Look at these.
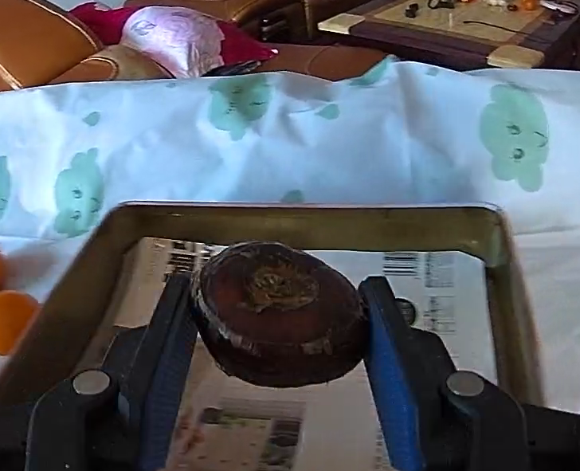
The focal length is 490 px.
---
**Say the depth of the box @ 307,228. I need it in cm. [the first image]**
24.5 centimeters

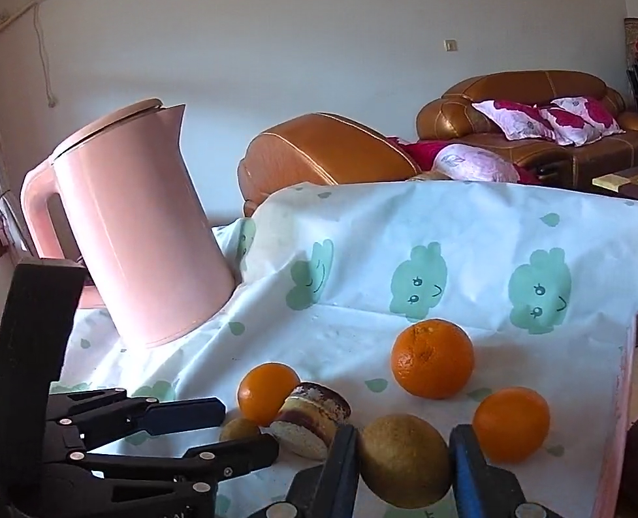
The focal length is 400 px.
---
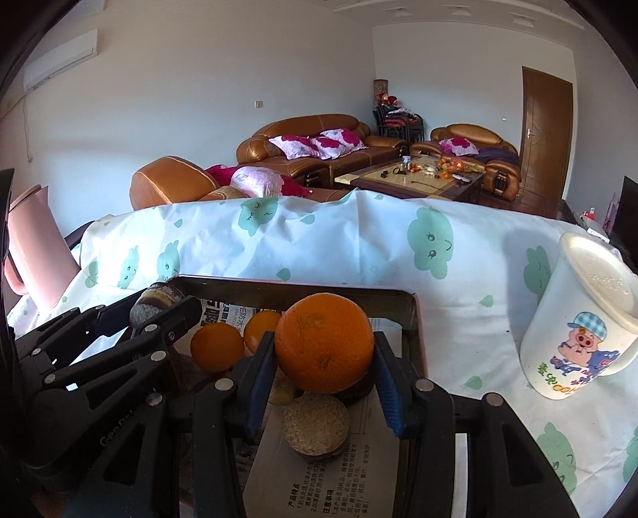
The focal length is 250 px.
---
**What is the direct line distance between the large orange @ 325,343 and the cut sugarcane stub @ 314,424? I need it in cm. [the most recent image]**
4.6 centimeters

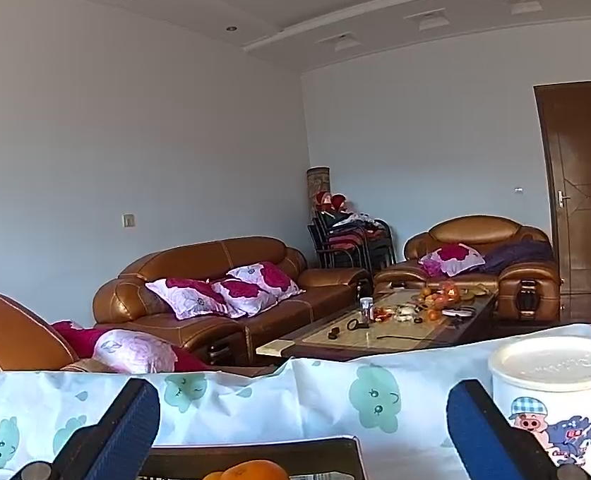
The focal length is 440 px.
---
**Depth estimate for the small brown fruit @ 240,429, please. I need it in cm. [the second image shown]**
20.1 centimeters

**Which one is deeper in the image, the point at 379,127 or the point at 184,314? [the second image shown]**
the point at 379,127

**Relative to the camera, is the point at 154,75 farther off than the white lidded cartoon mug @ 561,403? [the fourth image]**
yes

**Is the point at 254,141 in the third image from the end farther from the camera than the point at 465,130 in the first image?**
yes

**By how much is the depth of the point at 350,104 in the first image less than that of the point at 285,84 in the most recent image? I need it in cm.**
453.5 centimeters

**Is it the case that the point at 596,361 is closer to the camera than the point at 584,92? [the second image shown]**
yes

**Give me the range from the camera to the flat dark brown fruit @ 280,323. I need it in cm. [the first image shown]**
10.2 centimeters

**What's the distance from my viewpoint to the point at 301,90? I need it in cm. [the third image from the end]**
230.8 centimeters

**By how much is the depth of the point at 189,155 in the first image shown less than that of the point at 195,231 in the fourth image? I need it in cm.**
320.3 centimeters

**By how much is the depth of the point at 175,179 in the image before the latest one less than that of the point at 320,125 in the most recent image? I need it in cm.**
396.9 centimeters

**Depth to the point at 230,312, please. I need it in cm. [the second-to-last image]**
19.9 centimeters

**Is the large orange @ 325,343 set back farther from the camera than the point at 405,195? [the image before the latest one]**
no

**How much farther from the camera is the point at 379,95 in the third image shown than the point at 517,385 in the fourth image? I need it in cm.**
304.6 centimeters

